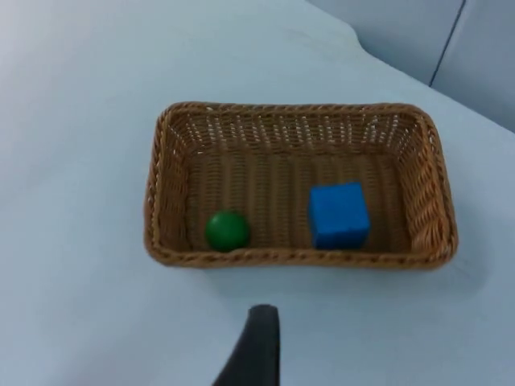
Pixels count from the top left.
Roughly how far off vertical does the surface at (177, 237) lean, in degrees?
25°

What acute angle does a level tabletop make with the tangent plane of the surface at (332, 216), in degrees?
2°

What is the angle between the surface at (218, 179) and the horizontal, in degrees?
1°

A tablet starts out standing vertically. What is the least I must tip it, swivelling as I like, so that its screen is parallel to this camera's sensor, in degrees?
58°

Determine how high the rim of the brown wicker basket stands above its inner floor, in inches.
2.1 in

